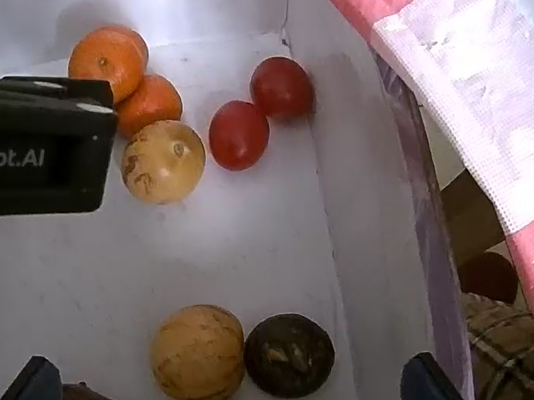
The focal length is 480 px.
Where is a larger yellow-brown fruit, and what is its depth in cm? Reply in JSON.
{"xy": [198, 345], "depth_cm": 20.6}
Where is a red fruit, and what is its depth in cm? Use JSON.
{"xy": [236, 129], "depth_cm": 25.1}
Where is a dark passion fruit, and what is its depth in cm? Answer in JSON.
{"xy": [288, 356], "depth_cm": 20.5}
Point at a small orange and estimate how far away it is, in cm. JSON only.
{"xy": [112, 52], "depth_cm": 23.5}
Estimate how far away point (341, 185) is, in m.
0.231
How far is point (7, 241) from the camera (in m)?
0.257
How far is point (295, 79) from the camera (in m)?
0.261
